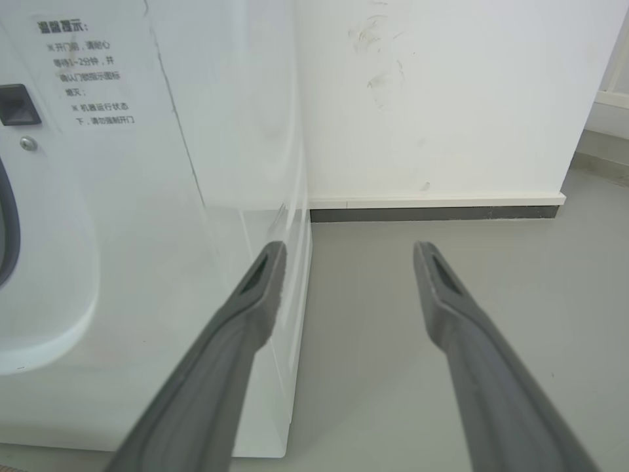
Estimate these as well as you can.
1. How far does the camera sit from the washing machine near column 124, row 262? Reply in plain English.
I'd estimate 226 millimeters.
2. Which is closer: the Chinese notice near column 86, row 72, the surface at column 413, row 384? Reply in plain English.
Pretty sure it's the Chinese notice near column 86, row 72.
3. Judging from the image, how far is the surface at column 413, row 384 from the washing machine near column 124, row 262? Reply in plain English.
Just about 478 millimeters.
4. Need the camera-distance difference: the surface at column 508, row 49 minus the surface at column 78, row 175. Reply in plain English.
The surface at column 508, row 49 is farther by 446 millimeters.
